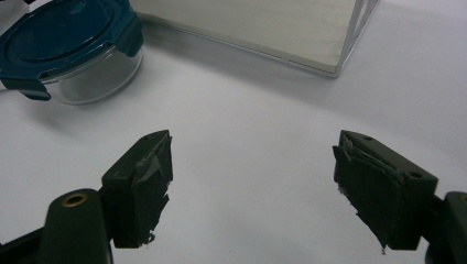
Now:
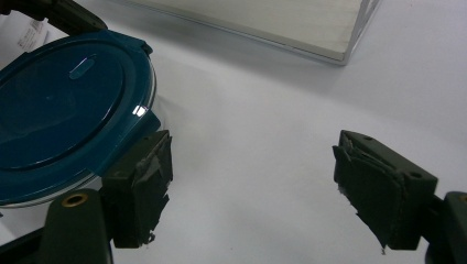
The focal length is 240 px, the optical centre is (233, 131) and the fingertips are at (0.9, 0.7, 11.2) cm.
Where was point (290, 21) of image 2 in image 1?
[284, 35]
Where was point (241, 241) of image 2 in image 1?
[239, 244]
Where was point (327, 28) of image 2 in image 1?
[320, 42]
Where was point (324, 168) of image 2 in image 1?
[320, 173]
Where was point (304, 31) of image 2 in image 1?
[298, 45]
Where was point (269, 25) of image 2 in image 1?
[264, 39]
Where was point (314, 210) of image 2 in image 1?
[311, 213]
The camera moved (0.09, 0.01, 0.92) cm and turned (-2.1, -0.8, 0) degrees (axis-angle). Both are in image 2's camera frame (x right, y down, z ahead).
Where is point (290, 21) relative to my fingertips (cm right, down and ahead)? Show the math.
In image 1: (284, 35)
Lens distortion: small
Corrected for the turn = (284, 35) rotated by (2.1, 0.8, 0) degrees = (288, 24)
Parallax in y = 24 - 21 = 3 px, too small to triangulate
Estimated depth ≈ 26.2 cm
Right of the camera = (x - centre x) * depth / focal length = (290 - 233) * 26.2 / 240 = 6.2 cm
Down from the camera = (y - centre y) * depth / focal length = (21 - 131) * 26.2 / 240 = -12.0 cm
Offset = (right, down, depth) - fingertips = (6.2, -12.0, 26.2) - (0.9, 0.7, 11.2) = (5.3, -12.7, 15.0) cm
Would the fingertips close on that exact spot? no
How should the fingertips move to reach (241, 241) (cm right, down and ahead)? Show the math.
In image 1: (239, 244)
Lens distortion: small
Corrected for the turn = (239, 244) rotated by (2.1, 0.8, 0) degrees = (242, 233)
Parallax in y = 233 - 241 = -8 px, too small to triangulate
Estimated depth ≈ 17.0 cm
Right of the camera = (x - centre x) * depth / focal length = (241 - 233) * 17.0 / 240 = 0.6 cm
Down from the camera = (y - centre y) * depth / focal length = (241 - 131) * 17.0 / 240 = 7.8 cm
Offset = (right, down, depth) - fingertips = (0.6, 7.8, 17.0) - (0.9, 0.7, 11.2) = (-0.3, 7.1, 5.8) cm
Would the fingertips close on that exact spot? no
